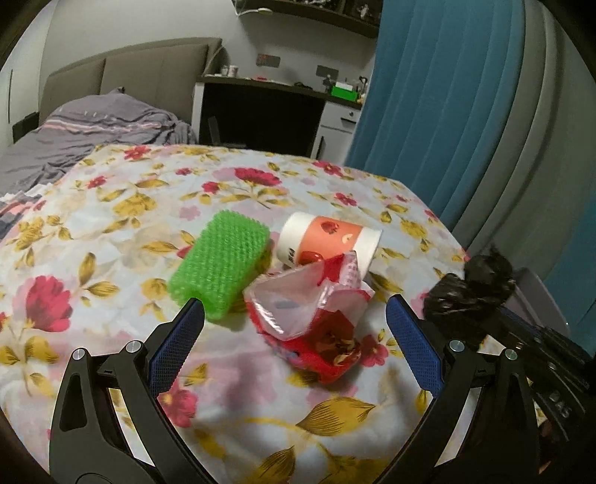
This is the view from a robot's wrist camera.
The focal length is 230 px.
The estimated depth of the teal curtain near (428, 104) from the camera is 61.2 centimeters.
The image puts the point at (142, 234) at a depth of 21.0 centimeters.
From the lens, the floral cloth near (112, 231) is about 19.9 centimeters away.
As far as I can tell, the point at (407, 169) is 76.0 centimeters from the camera.
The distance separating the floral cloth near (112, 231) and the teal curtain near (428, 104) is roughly 93.8 centimeters.
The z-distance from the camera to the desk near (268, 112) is 127.5 centimeters.
